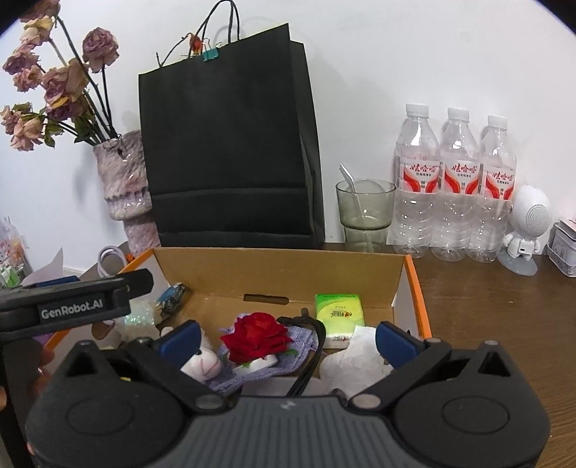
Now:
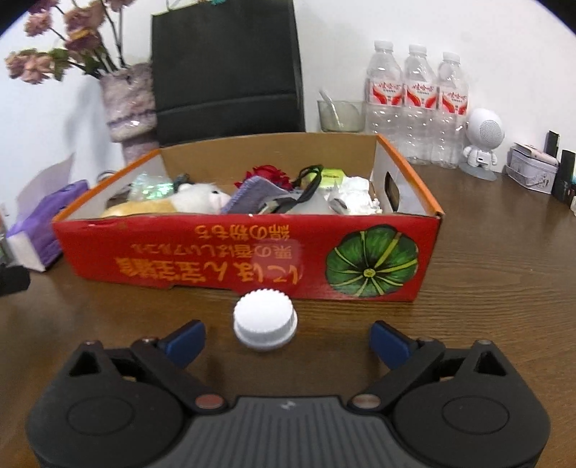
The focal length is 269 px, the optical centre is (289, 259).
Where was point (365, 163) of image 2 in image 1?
[388, 287]
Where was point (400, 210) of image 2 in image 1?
hidden
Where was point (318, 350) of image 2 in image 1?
out of view
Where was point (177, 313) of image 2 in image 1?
out of view
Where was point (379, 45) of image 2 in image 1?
[412, 111]
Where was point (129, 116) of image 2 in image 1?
[125, 195]
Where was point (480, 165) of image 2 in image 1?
[521, 255]
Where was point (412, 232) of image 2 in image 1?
out of view
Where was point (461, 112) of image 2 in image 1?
[506, 197]
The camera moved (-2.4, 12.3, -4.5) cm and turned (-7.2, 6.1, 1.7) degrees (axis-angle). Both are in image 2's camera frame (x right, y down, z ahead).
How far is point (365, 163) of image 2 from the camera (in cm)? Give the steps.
Match in image 1: (388, 287)
Lens distortion: too large to triangulate
Depth by eye ≈ 34.1 cm
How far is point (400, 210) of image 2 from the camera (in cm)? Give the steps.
Match in image 1: hidden, so can't triangulate
Depth by eye ≈ 21.2 cm
